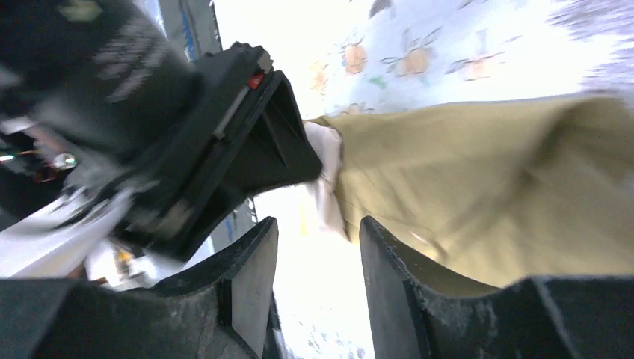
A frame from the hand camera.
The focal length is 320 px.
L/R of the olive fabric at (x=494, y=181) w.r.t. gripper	right
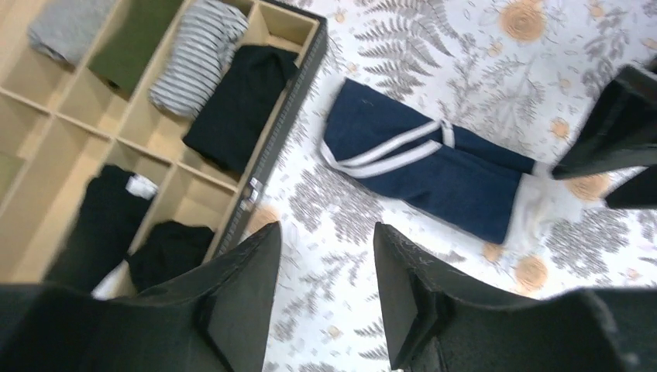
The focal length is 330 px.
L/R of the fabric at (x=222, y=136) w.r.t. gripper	left
